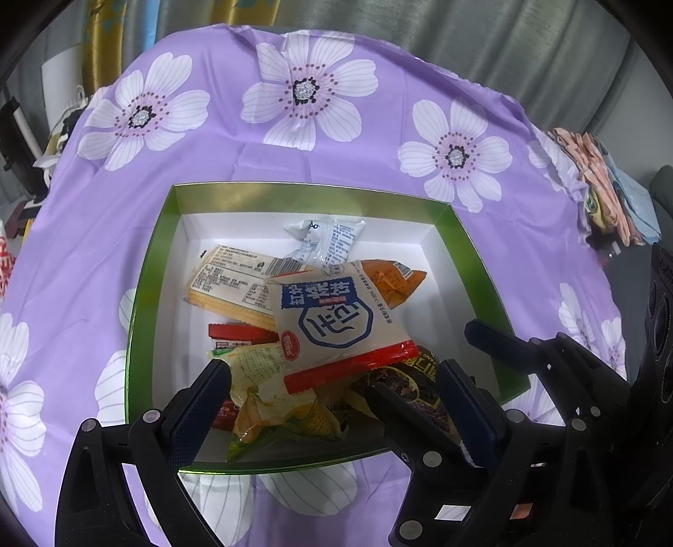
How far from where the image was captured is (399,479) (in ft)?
0.525

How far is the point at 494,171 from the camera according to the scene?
1.338ft

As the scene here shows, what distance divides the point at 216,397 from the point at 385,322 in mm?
95

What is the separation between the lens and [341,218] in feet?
0.794

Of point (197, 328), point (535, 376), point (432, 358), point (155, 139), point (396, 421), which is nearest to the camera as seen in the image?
point (396, 421)

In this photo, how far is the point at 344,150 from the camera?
1.303ft

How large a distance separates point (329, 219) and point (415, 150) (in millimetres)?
296

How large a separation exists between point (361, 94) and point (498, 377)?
435 mm

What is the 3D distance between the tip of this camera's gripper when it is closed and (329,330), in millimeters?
14

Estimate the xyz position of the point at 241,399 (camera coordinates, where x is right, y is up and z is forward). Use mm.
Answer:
(-51, -61, 126)

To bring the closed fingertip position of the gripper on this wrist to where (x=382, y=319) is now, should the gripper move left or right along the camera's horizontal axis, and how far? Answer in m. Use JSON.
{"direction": "right", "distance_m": 0.027}

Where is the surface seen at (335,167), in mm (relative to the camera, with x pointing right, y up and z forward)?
(2, 179, 358)

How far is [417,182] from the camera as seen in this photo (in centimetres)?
39.4

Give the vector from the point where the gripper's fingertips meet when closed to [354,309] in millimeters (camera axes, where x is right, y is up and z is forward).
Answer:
(12, 22, 20)

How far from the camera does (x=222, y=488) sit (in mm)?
129

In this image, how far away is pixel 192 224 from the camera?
0.209 metres

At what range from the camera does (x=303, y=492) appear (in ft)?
0.467

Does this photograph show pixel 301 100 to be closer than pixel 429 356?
No

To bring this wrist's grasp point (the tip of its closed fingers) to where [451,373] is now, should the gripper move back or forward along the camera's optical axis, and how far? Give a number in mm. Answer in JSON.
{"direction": "back", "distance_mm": 35}

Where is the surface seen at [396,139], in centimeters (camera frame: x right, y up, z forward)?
(10.8, 25.8, 38.9)

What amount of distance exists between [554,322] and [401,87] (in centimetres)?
46.1

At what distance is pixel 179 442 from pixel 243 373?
2.72 inches

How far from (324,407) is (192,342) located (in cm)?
12.0

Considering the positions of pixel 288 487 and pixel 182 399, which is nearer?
pixel 182 399

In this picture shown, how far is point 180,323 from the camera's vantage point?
184mm

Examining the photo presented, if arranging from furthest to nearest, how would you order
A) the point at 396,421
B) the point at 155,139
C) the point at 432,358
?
the point at 155,139 > the point at 432,358 > the point at 396,421

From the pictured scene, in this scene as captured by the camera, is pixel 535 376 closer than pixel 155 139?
Yes
